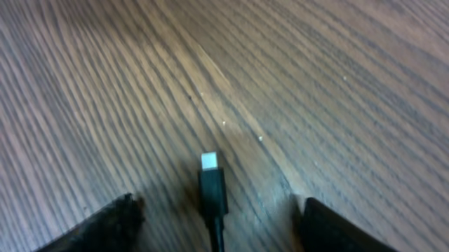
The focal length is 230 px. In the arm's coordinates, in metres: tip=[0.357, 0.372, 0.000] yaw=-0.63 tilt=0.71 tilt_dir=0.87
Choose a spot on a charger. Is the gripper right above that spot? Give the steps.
Charger: pixel (212, 192)
Going straight down, the gripper lands at: (221, 208)
Offset right in the picture ≈ -0.003 m
Offset up in the picture ≈ 0.006 m
Picture right, in the arm's axes = (cos(yaw), sin(yaw)) = (cos(-0.63), sin(-0.63)) = (0.808, -0.589)
Picture up, in the arm's axes = (-sin(yaw), cos(yaw)) = (0.589, 0.808)
Move = offset right * picture right + offset up * picture up = -0.003 * (0.808, -0.589) + 0.006 * (0.589, 0.808) = (0.001, 0.007) m
New position = tip + move = (0.357, 0.372) + (0.001, 0.007) = (0.358, 0.379) m
Length of the move = sqrt(0.001^2 + 0.007^2) = 0.007 m
Lined up (within 0.02 m)? 0.007 < 0.02, so yes
